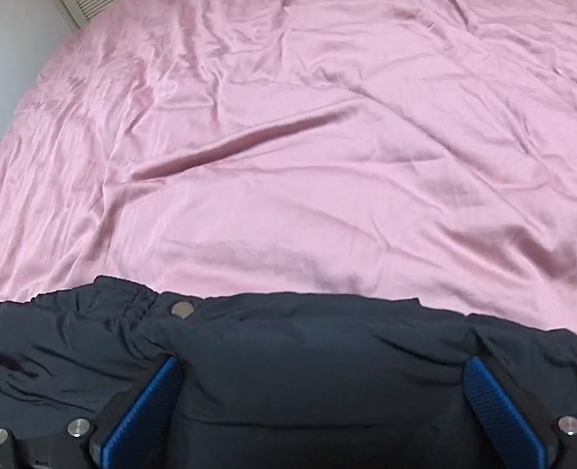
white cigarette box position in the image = no white cigarette box in this image
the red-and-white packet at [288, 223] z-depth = not in this picture
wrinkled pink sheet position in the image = [384, 108]
